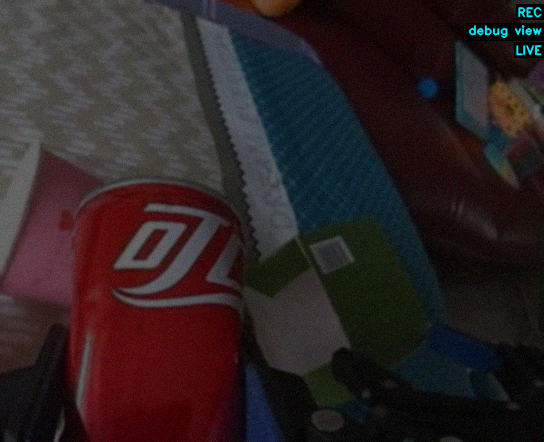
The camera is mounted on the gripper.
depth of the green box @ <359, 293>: 256mm.
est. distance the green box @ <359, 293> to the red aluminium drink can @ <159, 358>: 182mm.
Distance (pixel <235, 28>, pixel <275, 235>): 290mm.
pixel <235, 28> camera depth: 492mm.
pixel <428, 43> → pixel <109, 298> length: 1421mm.
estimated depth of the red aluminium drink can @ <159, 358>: 91mm.
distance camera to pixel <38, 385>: 77mm.
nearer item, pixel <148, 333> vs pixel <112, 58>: Pixel <148, 333>.
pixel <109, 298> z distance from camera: 94mm.
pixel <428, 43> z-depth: 1268mm.
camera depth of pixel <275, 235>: 334mm.
